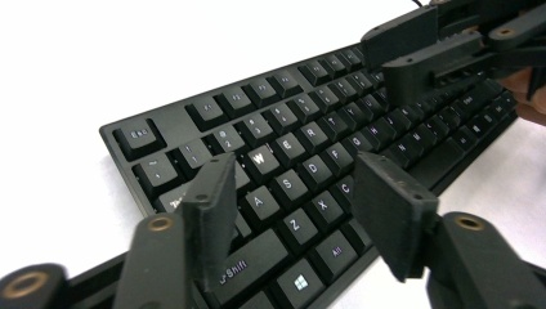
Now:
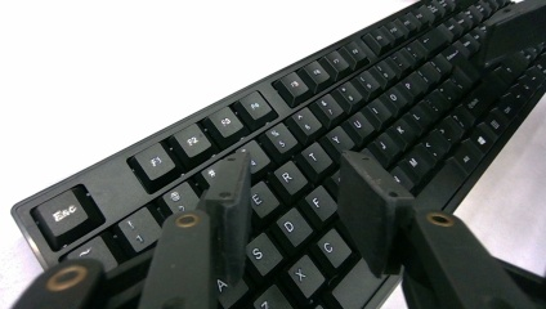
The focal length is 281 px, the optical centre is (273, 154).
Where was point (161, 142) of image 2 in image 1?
[214, 96]
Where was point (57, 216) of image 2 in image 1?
[133, 135]
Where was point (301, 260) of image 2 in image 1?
[323, 194]
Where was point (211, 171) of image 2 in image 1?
[251, 121]
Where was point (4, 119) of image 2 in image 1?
[88, 77]
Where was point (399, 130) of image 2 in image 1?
[404, 112]
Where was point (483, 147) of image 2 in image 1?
[478, 134]
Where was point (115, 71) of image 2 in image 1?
[171, 53]
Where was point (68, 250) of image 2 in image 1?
[140, 162]
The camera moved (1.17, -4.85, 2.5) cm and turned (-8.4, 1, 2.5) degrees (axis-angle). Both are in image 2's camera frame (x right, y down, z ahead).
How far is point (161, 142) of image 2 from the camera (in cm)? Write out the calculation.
In image 1: (214, 96)
Lens distortion: small
With the camera's turn undone = (214, 96) rotated by (8.4, -1, -2.5) degrees = (203, 54)
Disparity in y = 54 - 142 = -88 px
Pixels from centre = 54 - 154 = -100 px
Depth = (focal length * move down - pixels from centre * move ahead) / disparity = (281 * (-4.85) - (-100) * 2.5) / (-88) = (-1362.85 - (-250)) / (-88) = -1112.85 / (-88) = 12.6 cm
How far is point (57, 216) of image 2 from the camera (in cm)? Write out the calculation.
In image 1: (133, 135)
Lens distortion: small
With the camera's turn undone = (133, 135) rotated by (8.4, -1, -2.5) degrees = (122, 99)
Disparity in y = 99 - 216 = -117 px
Pixels from centre = 99 - 154 = -55 px
Depth = (focal length * move down - pixels from centre * move ahead) / disparity = (281 * (-4.85) - (-55) * 2.5) / (-117) = (-1362.85 - (-137.5)) / (-117) = -1225.35 / (-117) = 10.5 cm
